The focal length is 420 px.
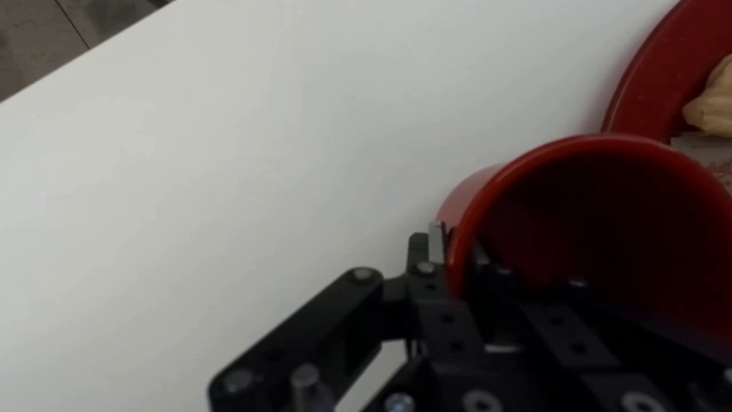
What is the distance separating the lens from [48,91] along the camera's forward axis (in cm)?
24.1

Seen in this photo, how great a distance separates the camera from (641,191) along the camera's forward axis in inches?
5.53

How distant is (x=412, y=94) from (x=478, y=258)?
12.2 centimetres

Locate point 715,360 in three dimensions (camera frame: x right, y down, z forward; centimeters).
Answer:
(7.7, 3.4, 9.3)

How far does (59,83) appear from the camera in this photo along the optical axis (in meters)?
0.240

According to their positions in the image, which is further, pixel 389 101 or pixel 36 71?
pixel 36 71

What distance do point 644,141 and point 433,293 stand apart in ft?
0.236

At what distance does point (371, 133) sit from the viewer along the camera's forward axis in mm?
235

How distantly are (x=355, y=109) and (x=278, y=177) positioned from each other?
0.058 m

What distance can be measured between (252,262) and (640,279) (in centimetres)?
19.1

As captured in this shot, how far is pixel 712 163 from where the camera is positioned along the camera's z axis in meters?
0.219

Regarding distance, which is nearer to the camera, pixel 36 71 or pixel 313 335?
pixel 313 335

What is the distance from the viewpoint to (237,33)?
0.766 ft

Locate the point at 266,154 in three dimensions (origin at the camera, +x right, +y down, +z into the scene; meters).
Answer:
(-0.057, -0.030, 0.239)

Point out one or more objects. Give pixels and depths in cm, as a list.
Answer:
- counter [229,200]: 24.2 cm

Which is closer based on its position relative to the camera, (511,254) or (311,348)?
(311,348)

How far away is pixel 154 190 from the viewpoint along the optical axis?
9.59 inches

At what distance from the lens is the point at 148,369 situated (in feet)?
0.835
